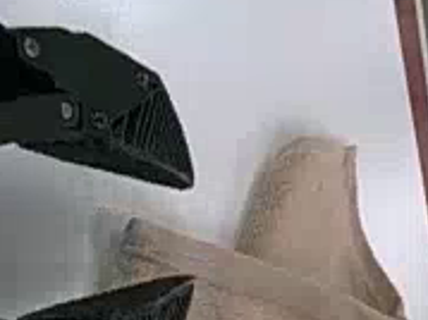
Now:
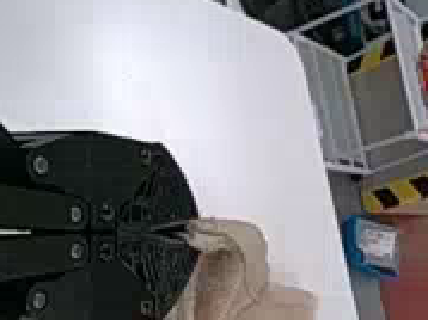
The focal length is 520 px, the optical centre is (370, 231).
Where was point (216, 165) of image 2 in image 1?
out of view
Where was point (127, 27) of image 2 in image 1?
out of view
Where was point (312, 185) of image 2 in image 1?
out of view
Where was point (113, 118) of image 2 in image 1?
out of view
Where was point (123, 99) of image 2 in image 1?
out of view
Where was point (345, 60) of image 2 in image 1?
out of view
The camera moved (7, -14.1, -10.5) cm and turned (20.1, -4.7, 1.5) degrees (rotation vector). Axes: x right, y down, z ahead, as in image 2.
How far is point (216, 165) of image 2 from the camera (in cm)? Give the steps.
Match in image 1: out of view, so can't triangulate
Depth by eye ≈ 45.2 cm
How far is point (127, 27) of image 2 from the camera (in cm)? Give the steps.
Match in image 1: out of view, so can't triangulate
Depth by eye ≈ 39.9 cm
